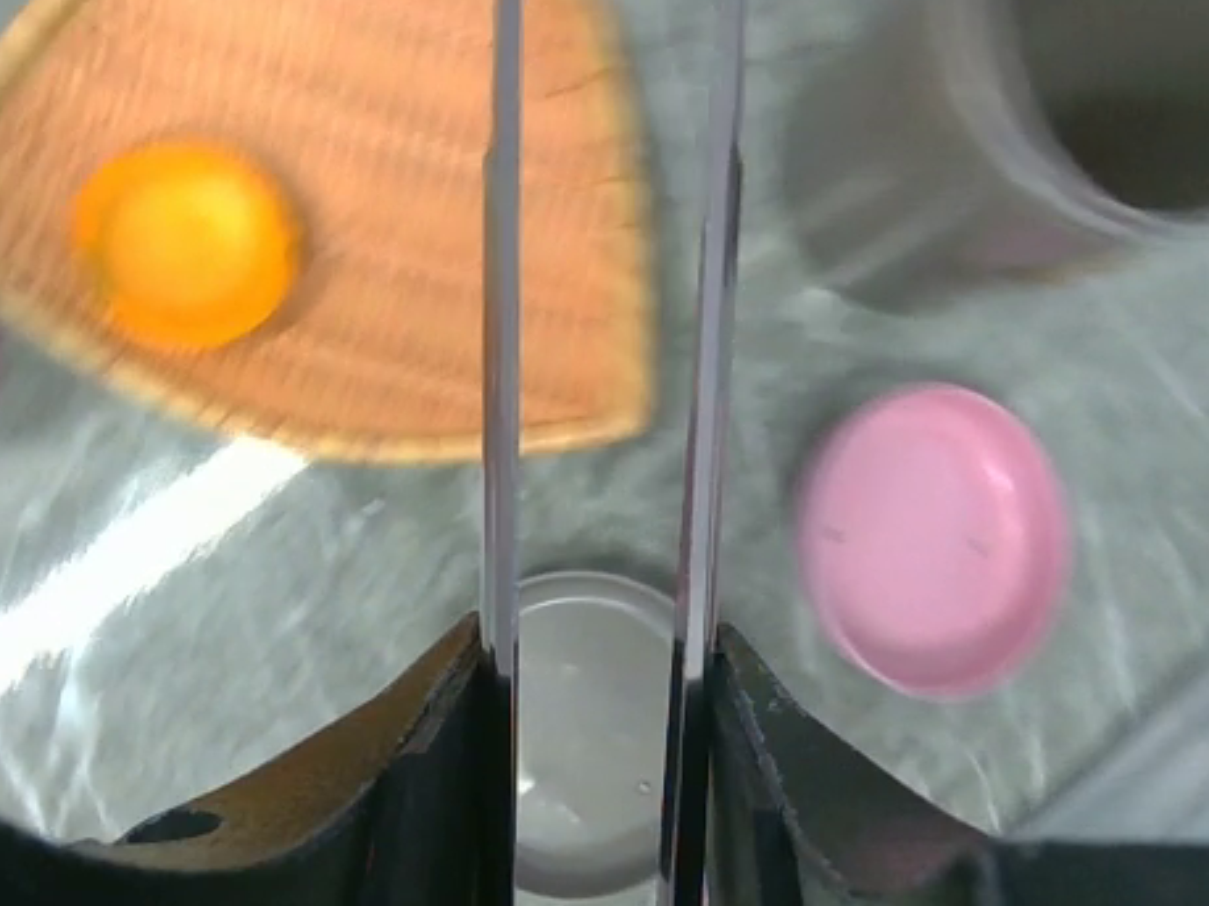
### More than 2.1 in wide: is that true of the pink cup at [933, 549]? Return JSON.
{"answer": true}

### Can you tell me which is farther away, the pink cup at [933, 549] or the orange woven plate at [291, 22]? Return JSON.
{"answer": "pink cup"}

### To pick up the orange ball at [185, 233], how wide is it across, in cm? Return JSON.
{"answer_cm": 6.1}

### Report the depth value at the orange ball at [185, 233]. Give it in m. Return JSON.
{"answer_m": 0.315}

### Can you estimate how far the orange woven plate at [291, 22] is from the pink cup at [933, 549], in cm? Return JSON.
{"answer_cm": 29.4}

